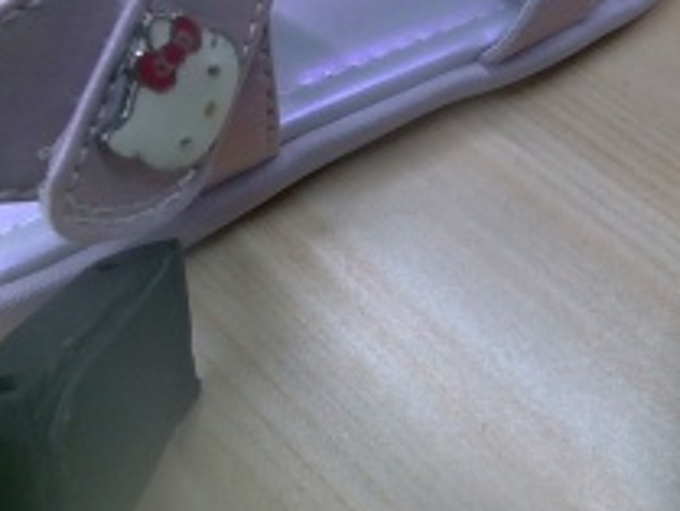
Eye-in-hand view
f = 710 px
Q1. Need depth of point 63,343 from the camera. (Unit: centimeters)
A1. Depth: 6.9 centimeters.

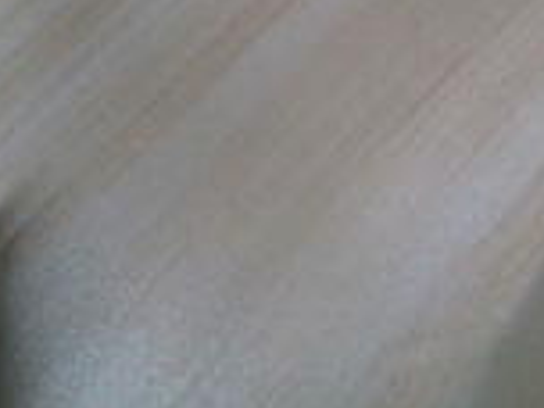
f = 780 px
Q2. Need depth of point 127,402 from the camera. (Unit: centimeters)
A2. Depth: 9.5 centimeters.

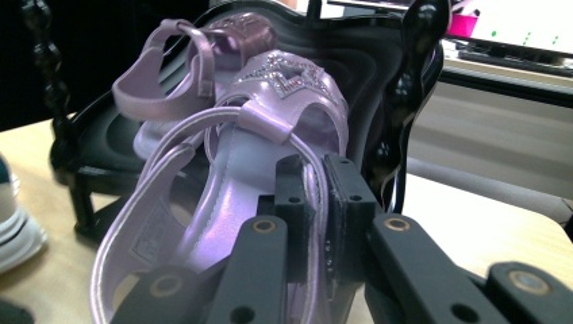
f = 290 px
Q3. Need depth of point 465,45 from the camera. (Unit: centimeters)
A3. Depth: 148.5 centimeters.

